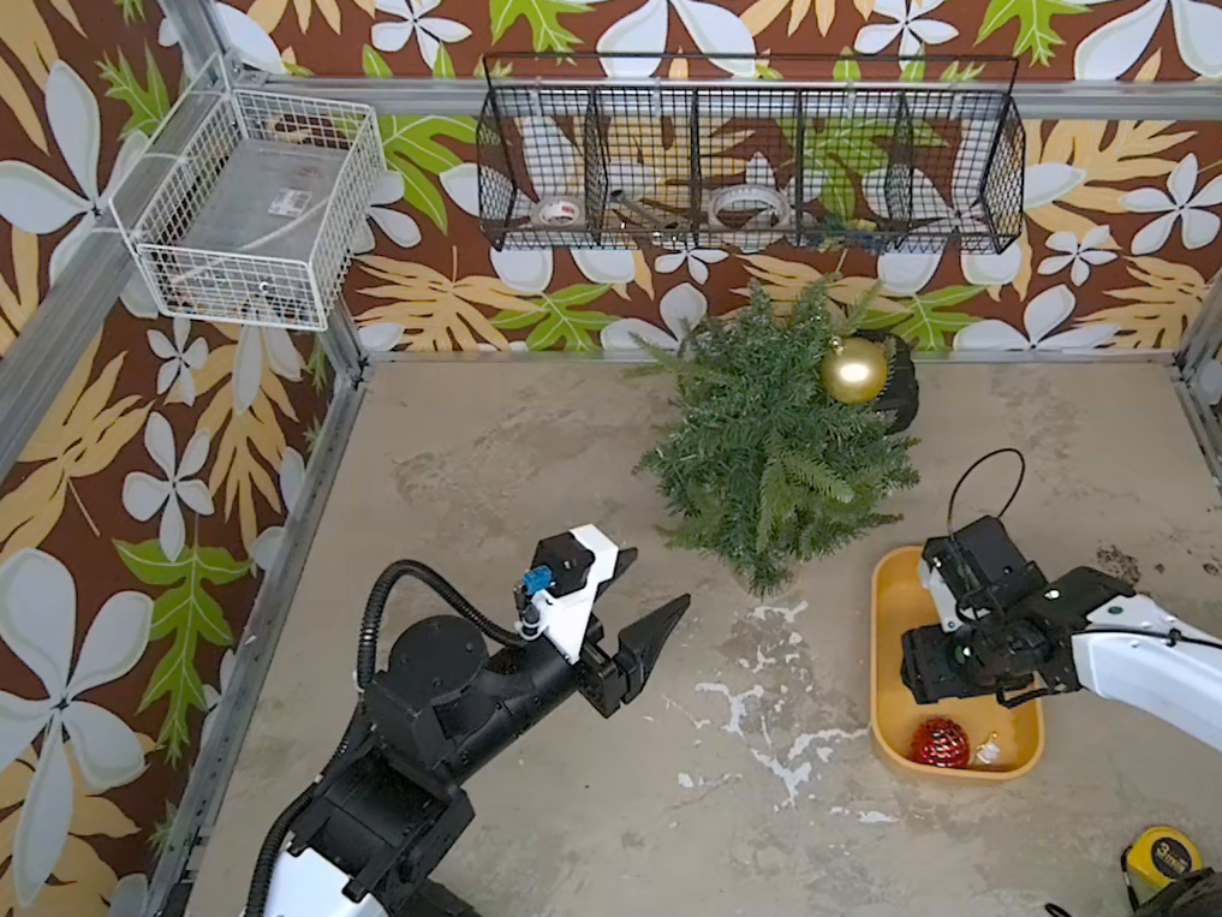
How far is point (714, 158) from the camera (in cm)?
99.3
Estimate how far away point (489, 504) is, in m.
1.075
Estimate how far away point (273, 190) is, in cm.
88.4
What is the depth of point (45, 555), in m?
0.702
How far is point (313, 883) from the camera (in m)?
0.504
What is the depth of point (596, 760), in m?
0.885
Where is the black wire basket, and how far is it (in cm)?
(864, 154), 99.1 cm
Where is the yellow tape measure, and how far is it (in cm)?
(1151, 855), 80.1 cm
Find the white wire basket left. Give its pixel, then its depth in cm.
(250, 206), 87.0 cm
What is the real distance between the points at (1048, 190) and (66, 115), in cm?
99.8
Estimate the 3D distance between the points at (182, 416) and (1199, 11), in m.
1.113
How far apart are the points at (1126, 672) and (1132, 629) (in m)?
0.031
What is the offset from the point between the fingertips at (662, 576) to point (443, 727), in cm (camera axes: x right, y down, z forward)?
-12.0, 6.8, -15.5
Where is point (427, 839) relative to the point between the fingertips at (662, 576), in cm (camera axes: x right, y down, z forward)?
-13.1, 13.6, -15.3
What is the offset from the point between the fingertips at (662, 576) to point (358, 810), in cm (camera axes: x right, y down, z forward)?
-17.3, 11.9, -15.2
